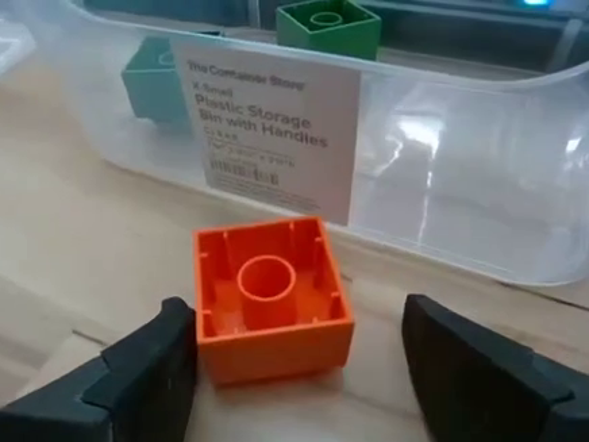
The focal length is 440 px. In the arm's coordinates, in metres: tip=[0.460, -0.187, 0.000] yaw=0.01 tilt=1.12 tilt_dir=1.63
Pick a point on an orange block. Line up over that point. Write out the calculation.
Orange block: at (272, 300)
Going straight down, the gripper lands at: (302, 320)
Error right in the picture ≈ -0.006 m
Error up in the picture ≈ -0.006 m (measured parallel to the ground, though from here the point appears above the landing spot)
Picture right, in the arm's axes = (cos(yaw), sin(yaw)) = (cos(0.01), sin(0.01)) = (1.000, 0.010)
Picture up, in the arm's axes = (-sin(yaw), cos(yaw)) = (-0.010, 1.000)
Move = error right × picture right + error up × picture up = -0.006 × (1.000, 0.010) + (-0.006) × (-0.010, 1.000) = (-0.006, -0.006) m
New position = tip + move = (0.460, -0.187) + (-0.006, -0.006) = (0.454, -0.193) m
Length of the move = √((-0.006)² + (-0.006)²) = 0.008 m
Lined up before the move (within 0.02 m)? 0.008 < 0.02, so yes
